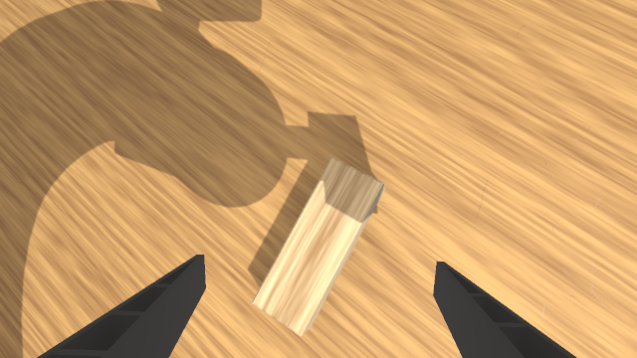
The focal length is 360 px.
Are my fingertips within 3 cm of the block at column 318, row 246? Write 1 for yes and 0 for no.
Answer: 0
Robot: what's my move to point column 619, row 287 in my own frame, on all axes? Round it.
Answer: right by 16 cm / down by 2 cm / forward by 3 cm
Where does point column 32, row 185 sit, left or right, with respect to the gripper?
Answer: left
